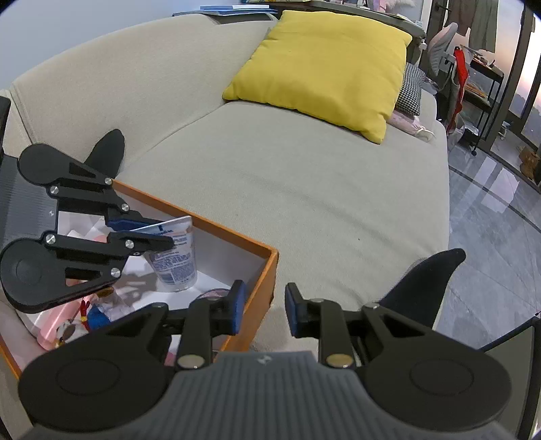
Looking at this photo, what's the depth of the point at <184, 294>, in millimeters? 275 millimeters
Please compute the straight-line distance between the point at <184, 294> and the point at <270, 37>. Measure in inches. 29.7 inches
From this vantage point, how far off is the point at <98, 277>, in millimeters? 140 millimeters
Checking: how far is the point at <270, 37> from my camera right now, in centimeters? 61.7 centimeters
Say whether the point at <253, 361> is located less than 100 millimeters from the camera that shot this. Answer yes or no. yes
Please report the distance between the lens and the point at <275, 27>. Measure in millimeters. 616 millimeters
